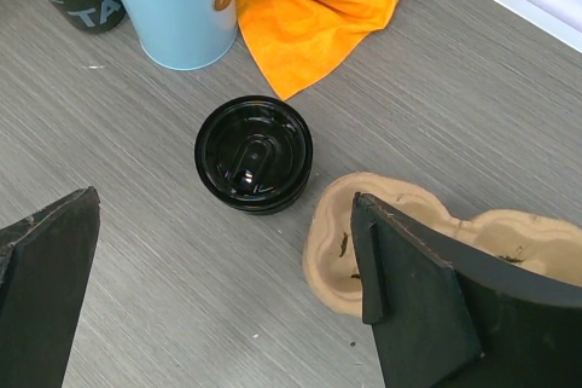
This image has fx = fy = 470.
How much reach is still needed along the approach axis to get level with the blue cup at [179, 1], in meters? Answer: 0.254
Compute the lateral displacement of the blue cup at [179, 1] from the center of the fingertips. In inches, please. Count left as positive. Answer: +1.6
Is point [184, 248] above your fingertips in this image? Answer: no
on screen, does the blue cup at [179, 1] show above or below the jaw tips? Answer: above
